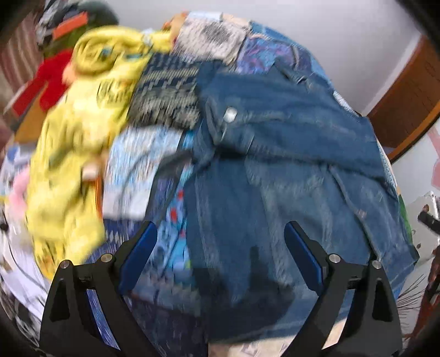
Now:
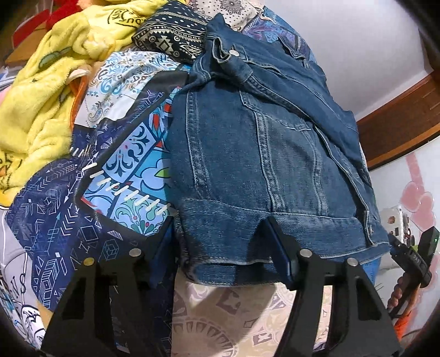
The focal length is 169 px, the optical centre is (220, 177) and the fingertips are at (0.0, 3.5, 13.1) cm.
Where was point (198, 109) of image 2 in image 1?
[208, 199]
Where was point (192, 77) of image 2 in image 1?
[195, 158]
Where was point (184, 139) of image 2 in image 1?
[199, 242]
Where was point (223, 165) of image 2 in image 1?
[235, 257]
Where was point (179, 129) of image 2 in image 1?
[194, 228]
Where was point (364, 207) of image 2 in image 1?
[376, 256]
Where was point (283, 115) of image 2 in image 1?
[292, 174]
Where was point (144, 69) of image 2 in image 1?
[149, 153]
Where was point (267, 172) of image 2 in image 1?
[276, 253]
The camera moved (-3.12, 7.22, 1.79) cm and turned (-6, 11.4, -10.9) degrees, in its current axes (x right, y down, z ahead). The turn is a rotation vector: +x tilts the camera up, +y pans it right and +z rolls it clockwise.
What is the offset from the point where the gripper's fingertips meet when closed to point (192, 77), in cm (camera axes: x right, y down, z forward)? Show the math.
In image 1: (195, 158)
Lens distortion: too large to triangulate
Depth by eye ≈ 19.6 cm
Right of the camera ≈ -3.8 cm
Down from the camera ≈ -13.5 cm
Offset = (right, down, depth) − fingertips = (-3.8, -13.5, 19.6) − (0.0, 3.5, 13.1) = (-3.8, -17.0, 6.5) cm
Between the fingers? no
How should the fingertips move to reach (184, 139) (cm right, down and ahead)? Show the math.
In image 1: (199, 242)
Lens distortion: small
With the camera's turn undone = (199, 242) rotated by (6, -11.4, 10.9) degrees = (154, 217)
Shift in y = 217 − 139 = 78 px
Pixels from centre = 217 − 177 = 40 px
Depth = (focal length × move down − pixels from centre × move ahead) ÷ shift = (169 × 7.22 − 40 × 1.79) ÷ 78 = (1220.18 − 71.6) ÷ 78 = 1148.58 ÷ 78 = 14.7 cm
Right of the camera = (x − centre x) × depth ÷ focal length = (184 − 220) × 14.7 ÷ 169 = -3.1 cm
Down from the camera = (y − centre y) × depth ÷ focal length = (139 − 177) × 14.7 ÷ 169 = -3.3 cm
Offset = (right, down, depth) − fingertips = (-3.1, -3.3, 14.7) − (0.0, 3.5, 13.1) = (-3.1, -6.8, 1.6) cm
Between the fingers? no
